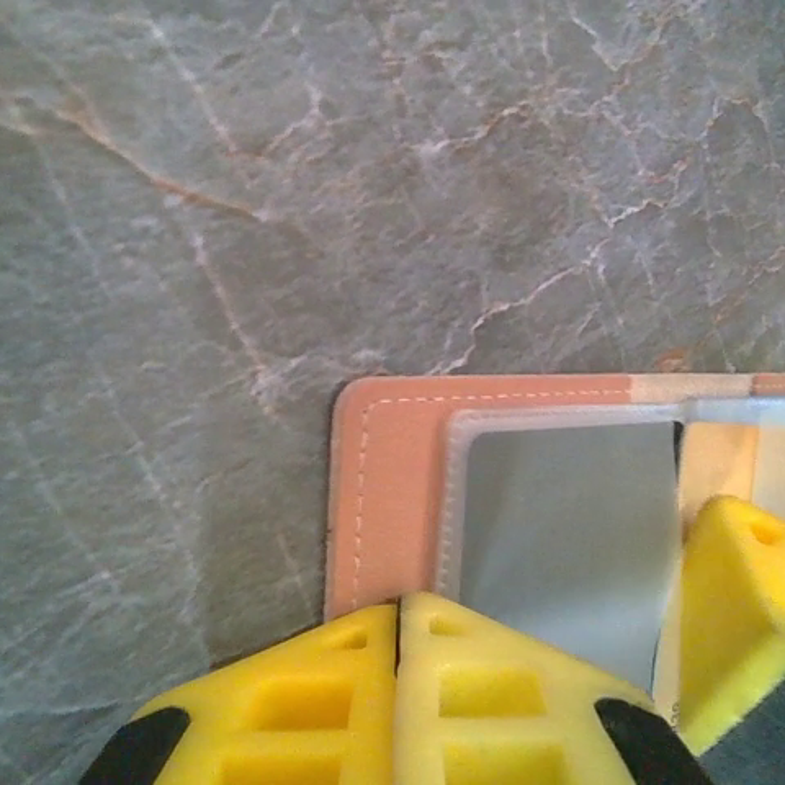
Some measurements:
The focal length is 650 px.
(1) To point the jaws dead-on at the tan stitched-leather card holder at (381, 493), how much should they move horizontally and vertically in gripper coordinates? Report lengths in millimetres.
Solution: 4 mm left, 20 mm up.
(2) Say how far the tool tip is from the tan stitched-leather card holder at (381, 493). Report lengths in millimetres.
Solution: Approximately 21 mm.
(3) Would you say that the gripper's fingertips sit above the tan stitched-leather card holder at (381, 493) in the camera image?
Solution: No.
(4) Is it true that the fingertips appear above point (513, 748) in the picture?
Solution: Yes.
